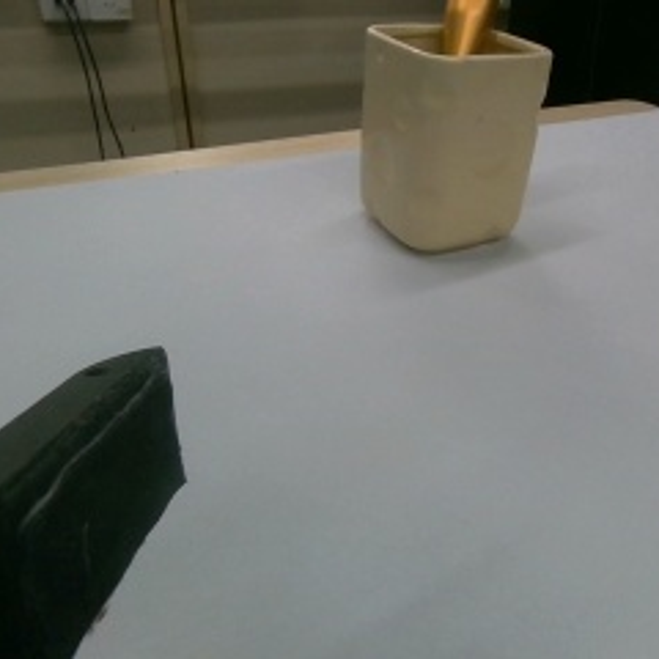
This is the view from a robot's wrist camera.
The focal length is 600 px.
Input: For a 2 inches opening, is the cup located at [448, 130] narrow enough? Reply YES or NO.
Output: NO
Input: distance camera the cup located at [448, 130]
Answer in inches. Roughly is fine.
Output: 12 inches
